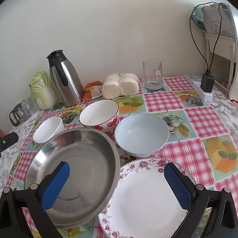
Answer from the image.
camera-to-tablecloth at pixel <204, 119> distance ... 11 inches
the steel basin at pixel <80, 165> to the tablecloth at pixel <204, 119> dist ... 14 inches
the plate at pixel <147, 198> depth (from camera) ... 6 inches
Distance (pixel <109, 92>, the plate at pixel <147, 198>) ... 15 inches
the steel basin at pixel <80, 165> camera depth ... 9 inches
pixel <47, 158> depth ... 9 inches
